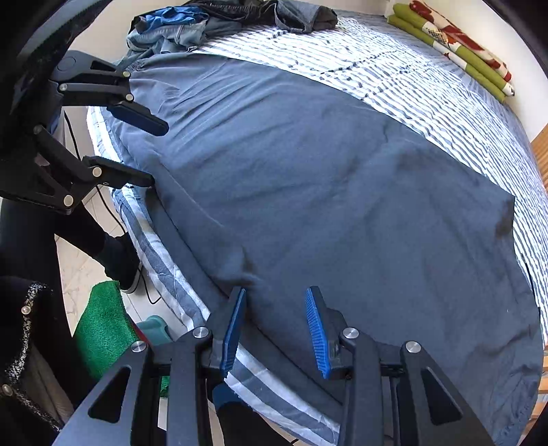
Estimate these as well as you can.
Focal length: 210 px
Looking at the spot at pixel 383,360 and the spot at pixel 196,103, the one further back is the spot at pixel 196,103.
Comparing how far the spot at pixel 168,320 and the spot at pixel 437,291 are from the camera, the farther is the spot at pixel 168,320.
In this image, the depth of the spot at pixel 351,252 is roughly 13.5 cm.
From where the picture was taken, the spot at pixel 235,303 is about 9.6 cm away.
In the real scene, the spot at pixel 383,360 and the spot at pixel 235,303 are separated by 7.0 cm, point to point.
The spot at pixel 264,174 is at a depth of 15.5 cm.
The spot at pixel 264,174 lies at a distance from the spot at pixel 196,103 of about 14.0 cm.
